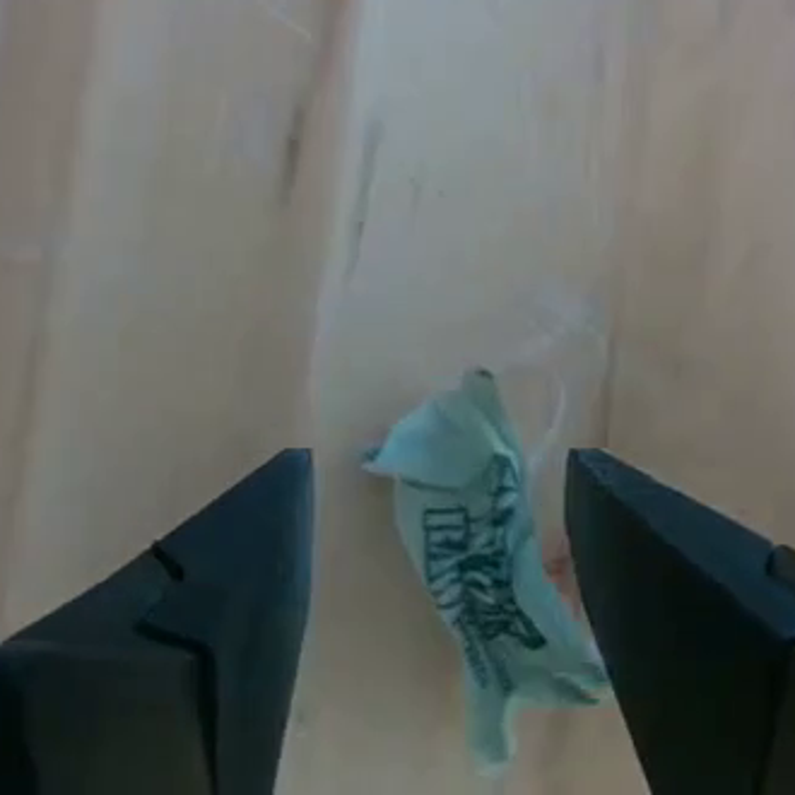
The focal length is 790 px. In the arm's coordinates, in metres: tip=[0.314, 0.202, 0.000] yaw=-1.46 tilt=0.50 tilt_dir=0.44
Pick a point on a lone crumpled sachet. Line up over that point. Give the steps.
Lone crumpled sachet: at (473, 564)
Going straight down, the gripper lands at: (458, 489)
Error right in the image ≈ 0.002 m
Error up in the image ≈ -0.010 m
Image right, in the arm's axes = (cos(yaw), sin(yaw)) = (cos(-1.46), sin(-1.46)) = (0.111, -0.994)
Image up, in the arm's axes = (-sin(yaw), cos(yaw)) = (0.994, 0.111)
Move = error right × image right + error up × image up = 0.002 × (0.111, -0.994) + (-0.010) × (0.994, 0.111) = (-0.010, -0.003) m
Target = tip + move = (0.314, 0.202) + (-0.010, -0.003) = (0.304, 0.199) m
Length of the move = √((-0.010)² + (-0.003)²) = 0.010 m
Lined up already (within 0.02 m)? 0.010 < 0.02, so yes
